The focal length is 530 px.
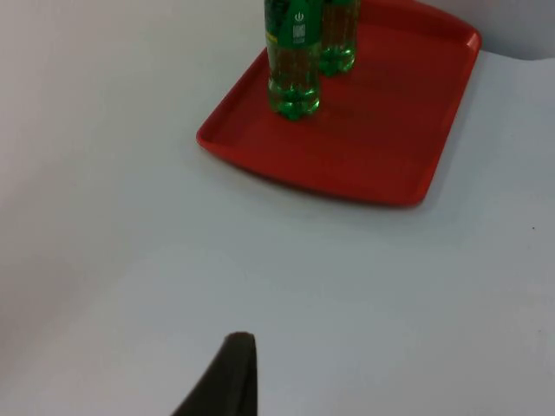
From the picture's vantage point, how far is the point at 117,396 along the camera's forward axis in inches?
15.89

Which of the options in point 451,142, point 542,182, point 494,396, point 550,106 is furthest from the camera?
point 550,106

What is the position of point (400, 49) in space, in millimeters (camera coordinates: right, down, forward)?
(164, -230, 706)

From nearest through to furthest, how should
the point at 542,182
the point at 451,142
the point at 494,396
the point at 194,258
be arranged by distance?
1. the point at 494,396
2. the point at 194,258
3. the point at 542,182
4. the point at 451,142

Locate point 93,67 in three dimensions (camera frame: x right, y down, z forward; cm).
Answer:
(-24.1, -20.6, 70.1)

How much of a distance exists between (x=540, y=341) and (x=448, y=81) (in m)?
0.36

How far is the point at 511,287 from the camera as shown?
458 millimetres

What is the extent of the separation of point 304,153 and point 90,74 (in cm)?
31.6

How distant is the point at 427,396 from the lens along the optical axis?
0.40 metres

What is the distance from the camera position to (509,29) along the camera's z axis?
0.70 metres

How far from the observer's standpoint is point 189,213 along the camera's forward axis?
52.5cm

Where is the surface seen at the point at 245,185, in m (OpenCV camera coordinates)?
(-0.032, -0.039, 0.549)

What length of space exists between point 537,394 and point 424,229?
17.1 centimetres

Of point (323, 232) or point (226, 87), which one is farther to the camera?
point (226, 87)

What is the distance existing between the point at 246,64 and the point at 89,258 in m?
0.34

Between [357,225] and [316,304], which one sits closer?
[316,304]

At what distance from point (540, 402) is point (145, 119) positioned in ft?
1.61

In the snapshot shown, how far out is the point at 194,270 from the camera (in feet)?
1.57

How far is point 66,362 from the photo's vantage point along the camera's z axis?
424mm

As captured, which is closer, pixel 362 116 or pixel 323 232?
pixel 323 232

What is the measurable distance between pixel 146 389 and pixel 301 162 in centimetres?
28.1

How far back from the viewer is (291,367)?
41.4 cm

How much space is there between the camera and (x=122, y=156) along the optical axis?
1.915ft
